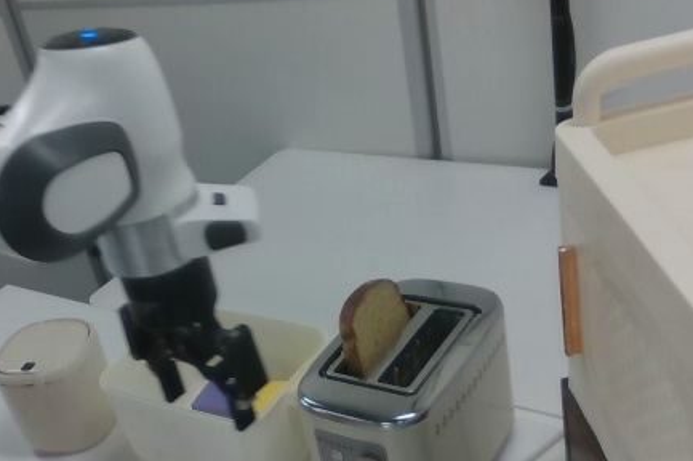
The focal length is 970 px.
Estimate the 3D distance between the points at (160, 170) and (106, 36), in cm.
10.1
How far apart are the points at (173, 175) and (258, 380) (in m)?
0.188
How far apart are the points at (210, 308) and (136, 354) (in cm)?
12.2
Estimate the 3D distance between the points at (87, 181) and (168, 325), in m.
0.168
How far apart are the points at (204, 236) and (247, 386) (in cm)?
13.2
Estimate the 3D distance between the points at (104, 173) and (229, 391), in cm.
23.4
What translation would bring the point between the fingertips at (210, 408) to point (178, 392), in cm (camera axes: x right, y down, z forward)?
-3.1, -1.3, 2.8
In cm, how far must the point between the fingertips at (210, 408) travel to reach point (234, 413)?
5.3
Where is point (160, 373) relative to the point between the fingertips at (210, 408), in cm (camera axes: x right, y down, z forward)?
-4.5, -3.2, 0.5
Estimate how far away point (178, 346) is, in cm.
81.0
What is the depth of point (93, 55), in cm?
65.7
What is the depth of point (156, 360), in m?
0.855
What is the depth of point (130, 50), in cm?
67.1
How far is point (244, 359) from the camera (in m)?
0.788
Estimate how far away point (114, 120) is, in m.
0.672
